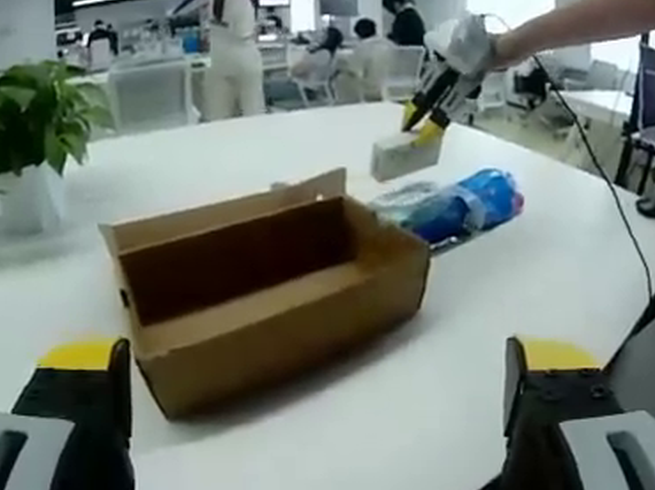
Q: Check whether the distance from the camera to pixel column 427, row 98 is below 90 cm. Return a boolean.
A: true
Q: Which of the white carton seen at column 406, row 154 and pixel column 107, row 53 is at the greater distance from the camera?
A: pixel column 107, row 53
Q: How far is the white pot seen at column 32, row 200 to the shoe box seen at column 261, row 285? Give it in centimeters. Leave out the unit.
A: 43.8
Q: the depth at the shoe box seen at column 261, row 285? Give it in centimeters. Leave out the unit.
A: 45.2
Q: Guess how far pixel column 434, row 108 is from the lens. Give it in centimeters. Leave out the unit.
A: 49.9
